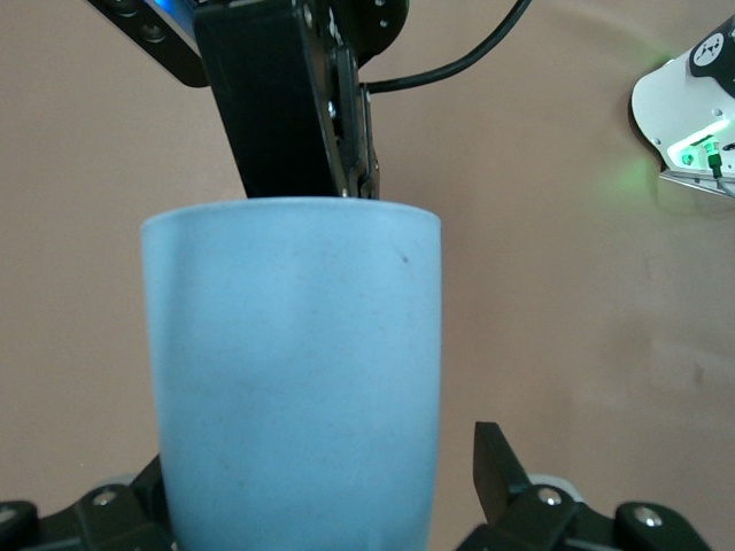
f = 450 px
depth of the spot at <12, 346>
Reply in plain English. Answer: The distance between the lens and the spot at <12, 346> is 40.1 cm.
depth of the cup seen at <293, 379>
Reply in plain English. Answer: The distance between the lens and the cup seen at <293, 379> is 9.1 cm.
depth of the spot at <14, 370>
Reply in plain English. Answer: The distance between the lens and the spot at <14, 370> is 39.7 cm.
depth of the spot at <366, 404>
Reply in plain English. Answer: The distance between the lens and the spot at <366, 404> is 9.5 cm.
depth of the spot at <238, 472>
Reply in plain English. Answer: The distance between the lens and the spot at <238, 472> is 9.2 cm.
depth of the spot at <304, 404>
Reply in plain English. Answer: The distance between the lens and the spot at <304, 404> is 9.1 cm.
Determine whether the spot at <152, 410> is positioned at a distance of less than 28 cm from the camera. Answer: Nope.
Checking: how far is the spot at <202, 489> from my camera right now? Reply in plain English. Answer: Measured from the camera, the spot at <202, 489> is 9.5 cm away.
